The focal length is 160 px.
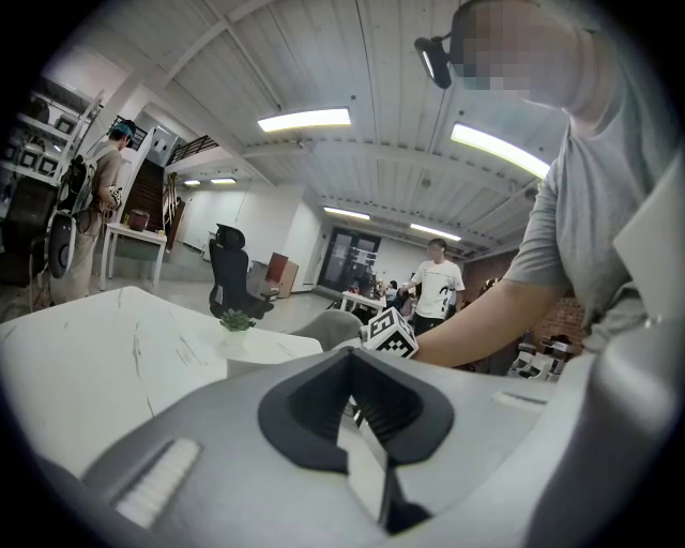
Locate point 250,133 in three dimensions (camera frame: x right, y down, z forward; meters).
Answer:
(-1.701, -2.474, 2.119)

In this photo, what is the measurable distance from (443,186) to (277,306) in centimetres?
385.3

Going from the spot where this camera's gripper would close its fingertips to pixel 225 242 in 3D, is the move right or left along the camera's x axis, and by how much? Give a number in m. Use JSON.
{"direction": "left", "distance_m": 0.958}

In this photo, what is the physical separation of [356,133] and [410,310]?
11.594 ft

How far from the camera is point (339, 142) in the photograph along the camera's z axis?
6.837ft

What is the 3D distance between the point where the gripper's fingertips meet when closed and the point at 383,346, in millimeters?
150

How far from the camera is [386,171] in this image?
2.536 m

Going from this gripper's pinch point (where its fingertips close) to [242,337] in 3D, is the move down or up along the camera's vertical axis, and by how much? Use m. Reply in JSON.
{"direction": "down", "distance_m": 0.117}

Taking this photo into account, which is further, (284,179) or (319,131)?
(284,179)

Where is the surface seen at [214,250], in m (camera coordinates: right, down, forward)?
(-1.103, -0.166, 1.135)

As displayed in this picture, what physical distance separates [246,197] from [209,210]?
1.594m

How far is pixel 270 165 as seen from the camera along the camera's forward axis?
3128mm

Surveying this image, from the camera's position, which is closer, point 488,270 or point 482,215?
point 482,215

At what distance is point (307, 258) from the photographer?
4.684 m

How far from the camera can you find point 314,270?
196.64 inches

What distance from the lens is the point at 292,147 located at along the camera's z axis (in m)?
2.260

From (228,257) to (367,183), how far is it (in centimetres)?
294.6

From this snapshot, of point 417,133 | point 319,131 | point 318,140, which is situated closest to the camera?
point 417,133

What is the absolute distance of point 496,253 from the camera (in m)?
3.133

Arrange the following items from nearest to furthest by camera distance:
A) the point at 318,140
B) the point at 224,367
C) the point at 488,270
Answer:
the point at 224,367 < the point at 318,140 < the point at 488,270

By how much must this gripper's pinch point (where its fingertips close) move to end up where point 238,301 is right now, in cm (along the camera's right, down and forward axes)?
(-93.2, 21.0, 111.6)

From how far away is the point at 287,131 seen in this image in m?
2.027

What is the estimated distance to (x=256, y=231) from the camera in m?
3.721

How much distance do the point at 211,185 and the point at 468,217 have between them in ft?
24.738

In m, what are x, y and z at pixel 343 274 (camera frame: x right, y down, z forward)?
(-0.080, 0.113, 4.743)

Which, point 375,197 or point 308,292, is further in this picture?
point 308,292

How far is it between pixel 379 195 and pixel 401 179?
2.782 feet
